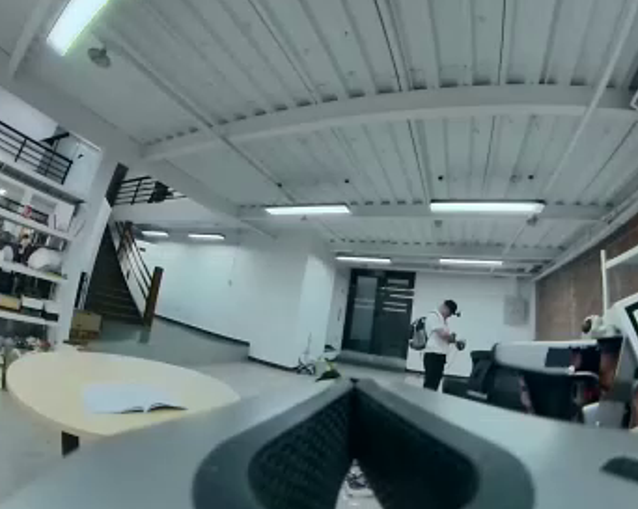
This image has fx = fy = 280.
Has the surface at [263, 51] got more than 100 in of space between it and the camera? Nope.
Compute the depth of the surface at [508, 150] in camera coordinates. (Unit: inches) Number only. 87
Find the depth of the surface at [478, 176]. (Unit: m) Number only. 2.77
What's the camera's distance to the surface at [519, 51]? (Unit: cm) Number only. 127
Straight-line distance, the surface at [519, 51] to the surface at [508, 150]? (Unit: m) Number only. 1.13
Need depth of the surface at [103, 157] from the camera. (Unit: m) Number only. 2.99
